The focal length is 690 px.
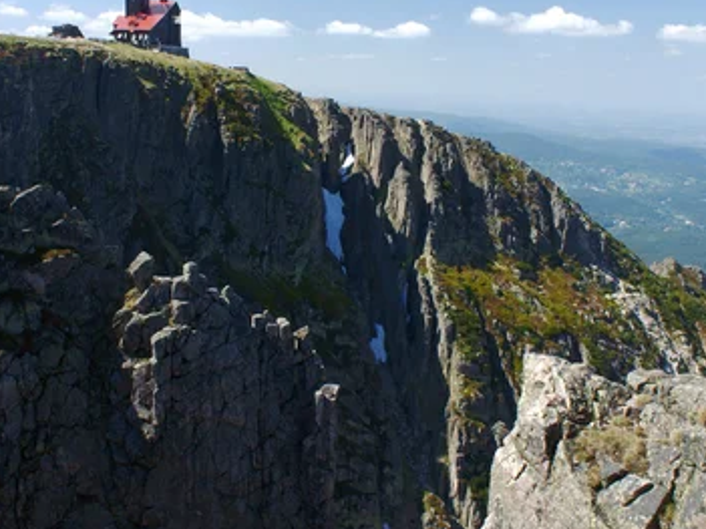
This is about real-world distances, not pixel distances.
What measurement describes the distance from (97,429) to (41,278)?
10442 millimetres

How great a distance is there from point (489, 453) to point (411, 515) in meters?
11.9

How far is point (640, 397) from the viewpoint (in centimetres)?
3187

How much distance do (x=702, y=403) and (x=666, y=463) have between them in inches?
113

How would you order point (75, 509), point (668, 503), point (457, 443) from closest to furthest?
point (668, 503)
point (75, 509)
point (457, 443)

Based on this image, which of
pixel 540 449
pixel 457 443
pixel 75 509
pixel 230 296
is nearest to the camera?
pixel 540 449

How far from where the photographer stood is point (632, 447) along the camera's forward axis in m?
29.2

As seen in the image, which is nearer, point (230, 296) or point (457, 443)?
point (230, 296)

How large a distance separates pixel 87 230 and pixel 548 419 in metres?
32.8

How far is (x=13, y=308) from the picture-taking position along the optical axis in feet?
141

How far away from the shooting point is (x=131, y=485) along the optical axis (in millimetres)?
43098

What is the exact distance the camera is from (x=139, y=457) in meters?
43.5

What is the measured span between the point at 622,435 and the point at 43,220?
38.3m

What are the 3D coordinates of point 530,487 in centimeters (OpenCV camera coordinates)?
(816, 1032, 3297)

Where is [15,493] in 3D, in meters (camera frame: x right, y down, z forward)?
(-19.60, 13.25, 39.57)

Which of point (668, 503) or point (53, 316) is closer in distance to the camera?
point (668, 503)

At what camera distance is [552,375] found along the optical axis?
1402 inches

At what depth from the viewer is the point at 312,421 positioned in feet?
166

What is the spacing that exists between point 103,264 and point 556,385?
3072 centimetres

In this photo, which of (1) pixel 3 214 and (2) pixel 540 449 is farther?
(1) pixel 3 214

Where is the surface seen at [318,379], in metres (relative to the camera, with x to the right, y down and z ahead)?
(-2.68, 8.73, 53.07)

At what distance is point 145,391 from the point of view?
43.7 metres

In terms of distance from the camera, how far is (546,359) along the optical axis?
3750 cm
